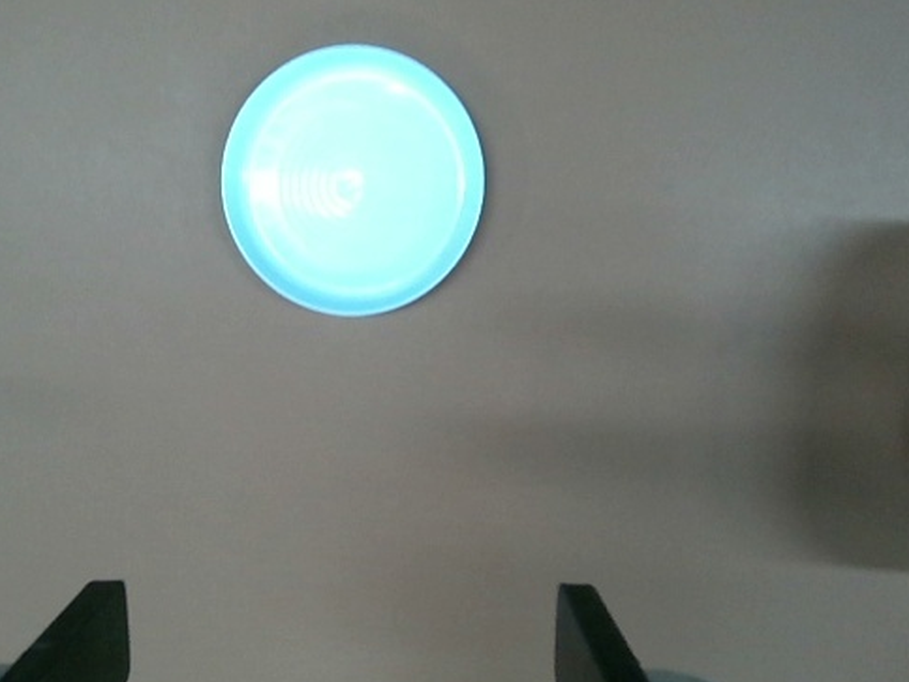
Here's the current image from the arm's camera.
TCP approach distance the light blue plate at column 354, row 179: 37.3 cm.
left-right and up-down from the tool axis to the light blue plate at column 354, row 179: Left: 1.4 cm / up: 15.2 cm.
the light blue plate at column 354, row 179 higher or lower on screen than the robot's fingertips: Higher.
